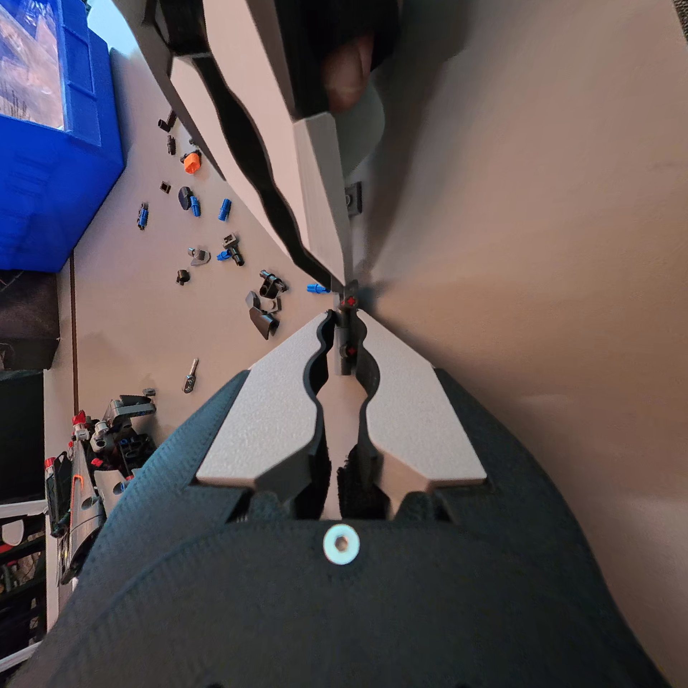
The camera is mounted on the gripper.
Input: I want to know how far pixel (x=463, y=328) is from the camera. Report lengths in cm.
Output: The z-distance from the camera to pixel (x=463, y=328) is 12.4 centimeters.
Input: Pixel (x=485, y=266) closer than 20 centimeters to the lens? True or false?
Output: True.
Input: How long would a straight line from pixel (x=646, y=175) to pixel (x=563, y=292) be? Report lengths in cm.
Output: As the crow flies, pixel (x=646, y=175) to pixel (x=563, y=292) is 4.2 centimeters.
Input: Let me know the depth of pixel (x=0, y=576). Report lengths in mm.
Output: The depth of pixel (x=0, y=576) is 1236 millimeters.
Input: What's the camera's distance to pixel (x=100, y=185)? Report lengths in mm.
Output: The camera is separated from pixel (x=100, y=185) by 335 millimeters.
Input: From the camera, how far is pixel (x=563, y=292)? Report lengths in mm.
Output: From where the picture was taken, pixel (x=563, y=292) is about 105 millimeters away.
